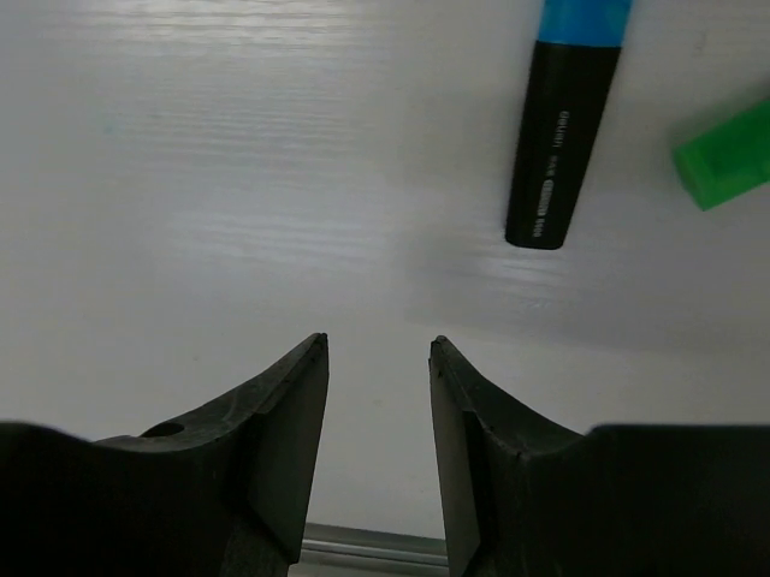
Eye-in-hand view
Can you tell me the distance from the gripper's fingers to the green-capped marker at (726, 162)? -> Distance is 13.4cm.
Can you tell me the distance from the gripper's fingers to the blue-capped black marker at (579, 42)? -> Distance is 11.3cm.
